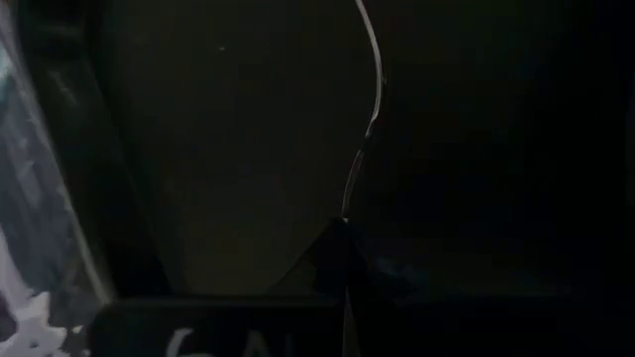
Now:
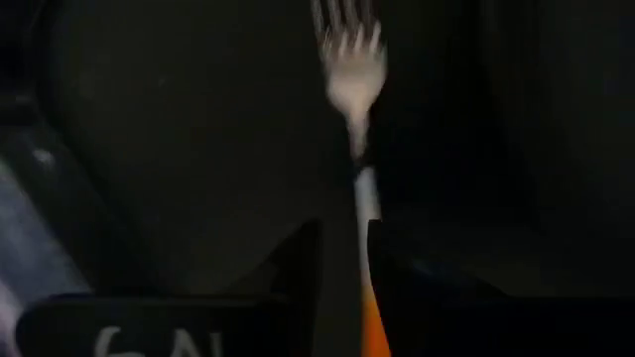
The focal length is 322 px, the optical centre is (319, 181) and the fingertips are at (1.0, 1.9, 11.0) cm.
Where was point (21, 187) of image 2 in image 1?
[45, 124]
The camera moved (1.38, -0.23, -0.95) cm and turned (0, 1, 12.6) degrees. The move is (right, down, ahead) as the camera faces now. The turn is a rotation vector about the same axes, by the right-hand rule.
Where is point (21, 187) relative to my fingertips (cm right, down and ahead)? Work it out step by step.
Same point in image 1: (45, 124)
Lens distortion: small
Corrected for the turn = (45, 124) rotated by (0, -1, -12.6) degrees = (29, 186)
Parallax in x = 29 - 21 = 8 px, too small to triangulate
Depth ≈ 18.0 cm
Right of the camera ≈ -16.9 cm
Down from the camera ≈ 0.4 cm
From the fingertips = (right, down, depth) - fingertips = (-16.9, 0.4, 18.0) - (1.0, 1.9, 11.0) = (-17.9, -1.5, 7.0) cm
Between the fingers? no
